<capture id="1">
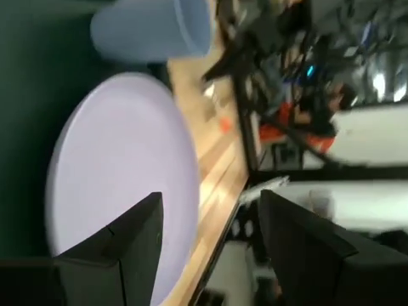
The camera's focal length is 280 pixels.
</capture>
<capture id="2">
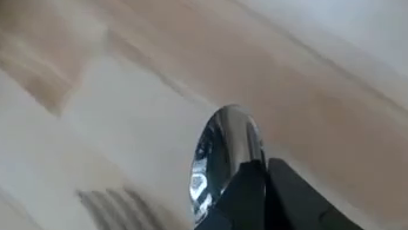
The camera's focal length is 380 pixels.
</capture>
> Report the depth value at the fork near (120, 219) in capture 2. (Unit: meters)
0.165 metres
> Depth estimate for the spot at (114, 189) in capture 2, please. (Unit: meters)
0.166 metres
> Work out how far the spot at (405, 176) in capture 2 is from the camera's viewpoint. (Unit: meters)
0.126 metres
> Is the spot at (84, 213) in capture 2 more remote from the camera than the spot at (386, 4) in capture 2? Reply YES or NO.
YES
